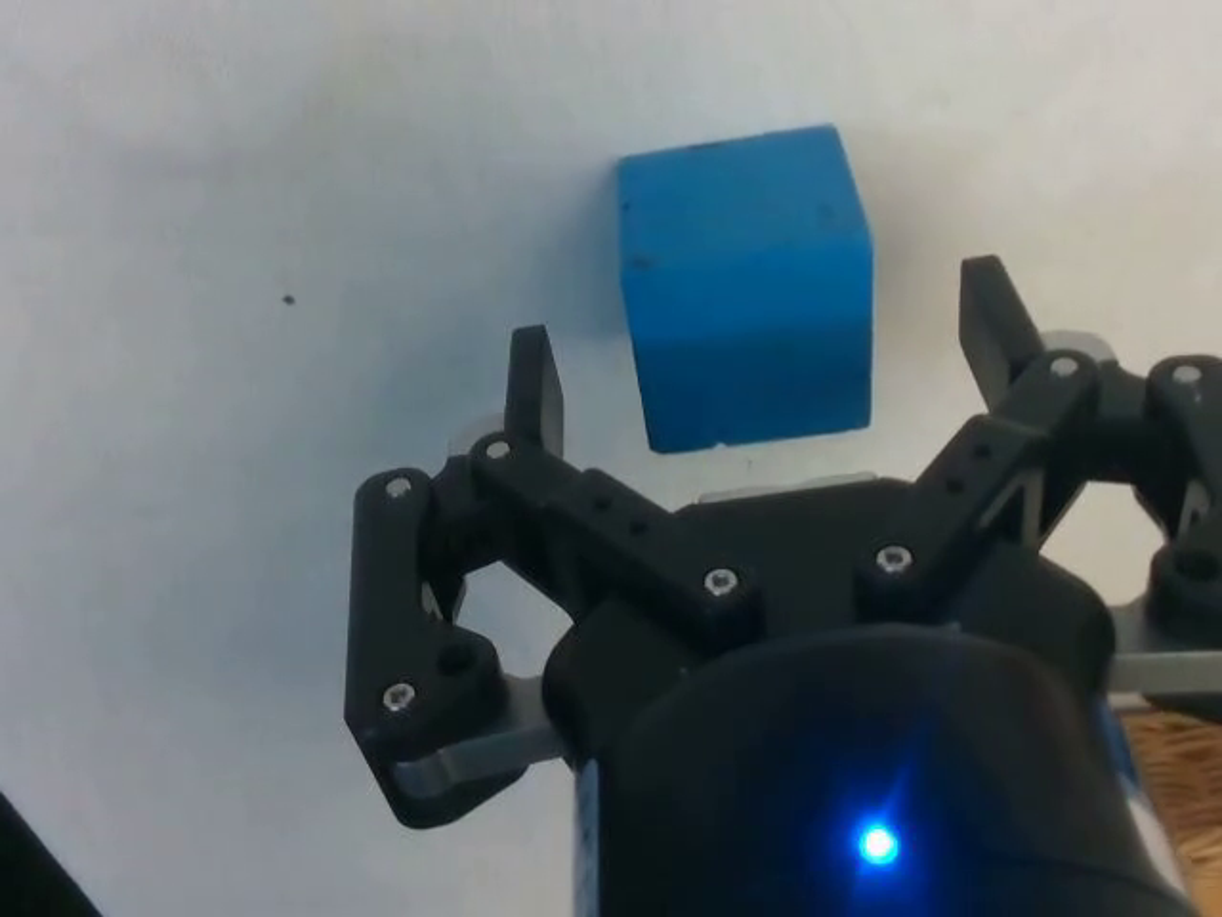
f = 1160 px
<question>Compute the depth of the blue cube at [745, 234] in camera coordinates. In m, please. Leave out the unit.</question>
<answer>0.232</answer>
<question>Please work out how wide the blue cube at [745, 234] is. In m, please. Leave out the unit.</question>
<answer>0.049</answer>
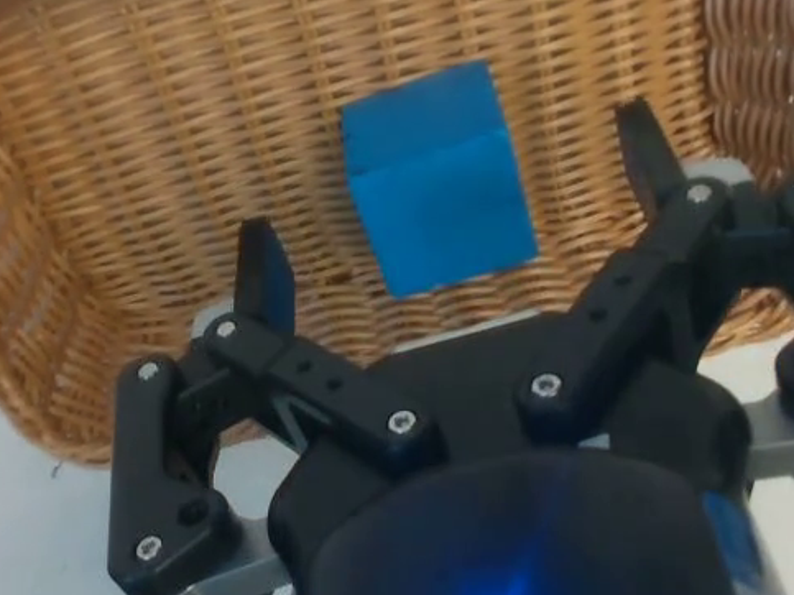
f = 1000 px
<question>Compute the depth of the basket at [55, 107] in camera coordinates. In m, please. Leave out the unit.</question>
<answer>0.339</answer>
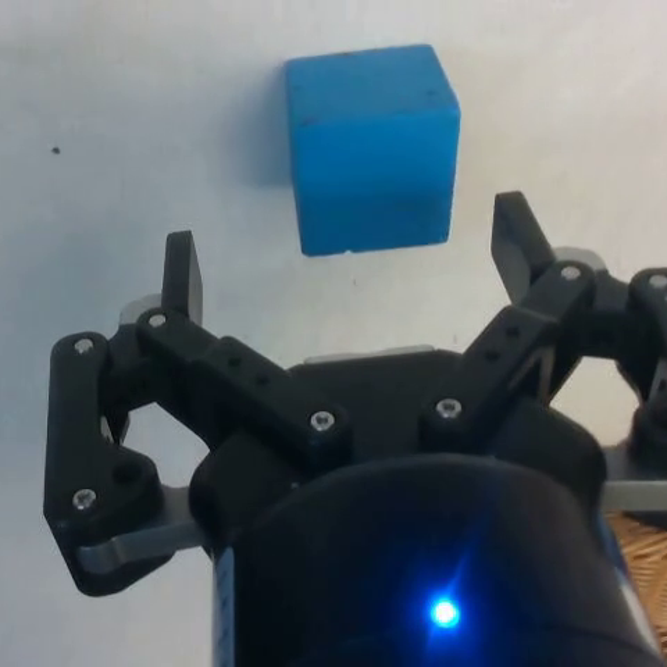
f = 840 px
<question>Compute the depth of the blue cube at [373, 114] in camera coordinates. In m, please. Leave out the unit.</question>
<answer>0.257</answer>
